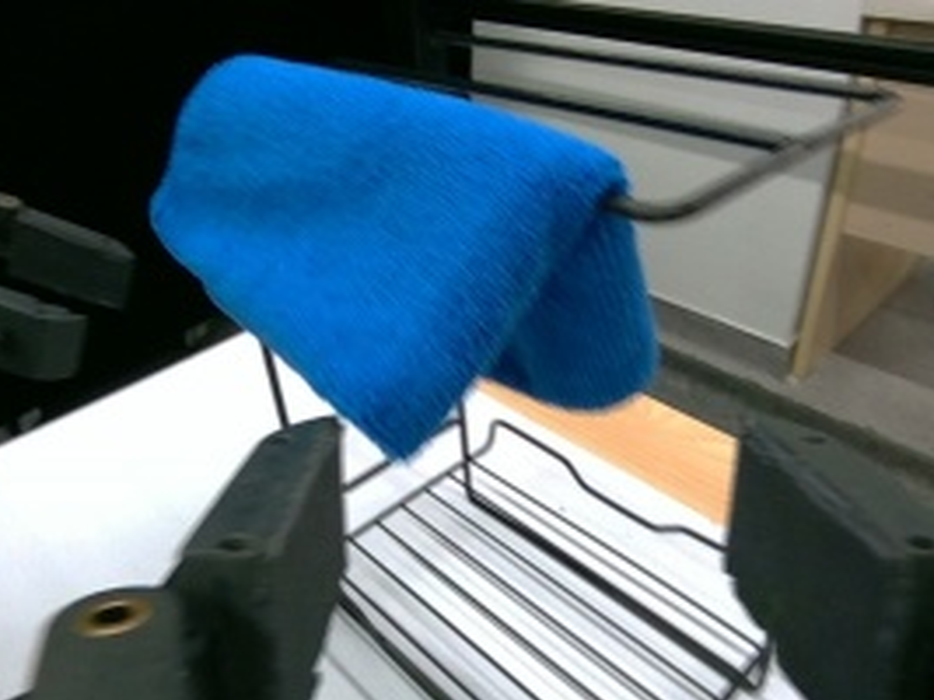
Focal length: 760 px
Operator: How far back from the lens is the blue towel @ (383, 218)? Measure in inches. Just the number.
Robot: 6.7
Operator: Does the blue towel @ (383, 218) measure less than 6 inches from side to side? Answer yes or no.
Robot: yes
